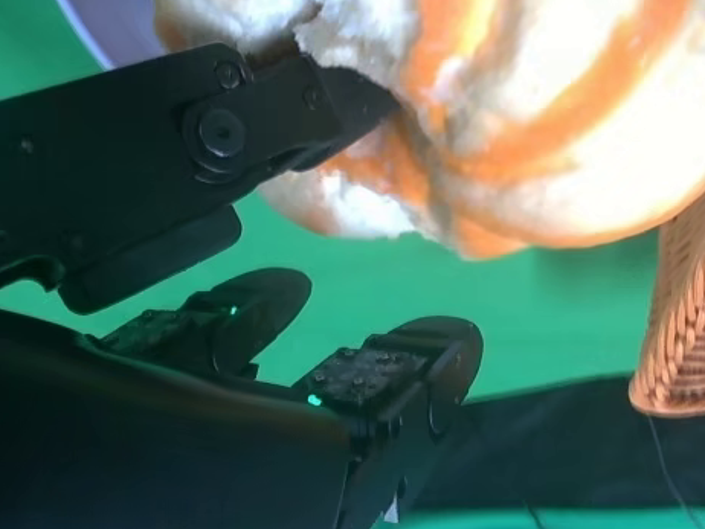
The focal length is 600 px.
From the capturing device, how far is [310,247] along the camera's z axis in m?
0.30

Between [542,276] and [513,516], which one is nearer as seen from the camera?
[542,276]

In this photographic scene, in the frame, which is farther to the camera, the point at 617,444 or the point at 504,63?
the point at 617,444

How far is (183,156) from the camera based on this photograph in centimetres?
7.8

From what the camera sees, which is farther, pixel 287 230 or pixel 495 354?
pixel 495 354

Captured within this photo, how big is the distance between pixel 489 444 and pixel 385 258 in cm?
51.8

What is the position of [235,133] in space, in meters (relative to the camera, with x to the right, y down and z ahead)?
(-0.016, -0.018, 0.080)

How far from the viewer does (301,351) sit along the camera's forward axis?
1.304 feet

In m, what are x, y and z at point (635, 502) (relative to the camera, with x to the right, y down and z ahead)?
(0.332, 0.280, 0.681)

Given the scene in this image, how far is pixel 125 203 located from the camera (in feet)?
0.24

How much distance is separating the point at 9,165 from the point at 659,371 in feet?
0.85

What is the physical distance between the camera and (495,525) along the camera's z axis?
0.71m

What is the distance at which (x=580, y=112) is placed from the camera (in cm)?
8.5

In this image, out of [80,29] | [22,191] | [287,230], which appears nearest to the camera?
[22,191]

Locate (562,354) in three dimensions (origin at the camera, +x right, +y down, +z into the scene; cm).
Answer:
(15.1, 6.5, 42.2)

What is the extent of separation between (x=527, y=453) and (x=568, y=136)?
71.8 cm

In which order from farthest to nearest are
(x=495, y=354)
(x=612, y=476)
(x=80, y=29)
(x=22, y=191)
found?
(x=612, y=476)
(x=495, y=354)
(x=80, y=29)
(x=22, y=191)

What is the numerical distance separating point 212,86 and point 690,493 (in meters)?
0.78

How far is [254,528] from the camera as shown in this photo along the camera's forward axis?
0.07m

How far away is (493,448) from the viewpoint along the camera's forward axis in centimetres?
74.4

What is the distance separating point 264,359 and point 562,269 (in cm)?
20.2

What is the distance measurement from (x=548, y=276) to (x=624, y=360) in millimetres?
150

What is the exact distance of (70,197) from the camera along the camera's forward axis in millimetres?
70
